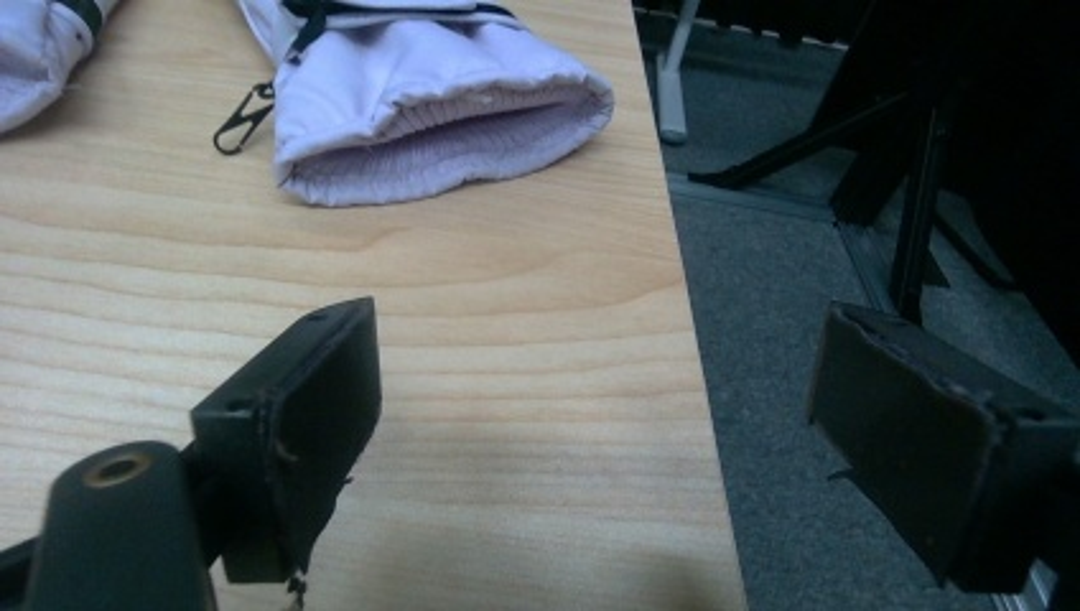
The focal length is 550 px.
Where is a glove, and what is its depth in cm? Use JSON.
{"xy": [429, 100], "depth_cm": 16.2}
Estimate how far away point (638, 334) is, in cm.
15.6
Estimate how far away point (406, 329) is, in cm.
14.5
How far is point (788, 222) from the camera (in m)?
1.254
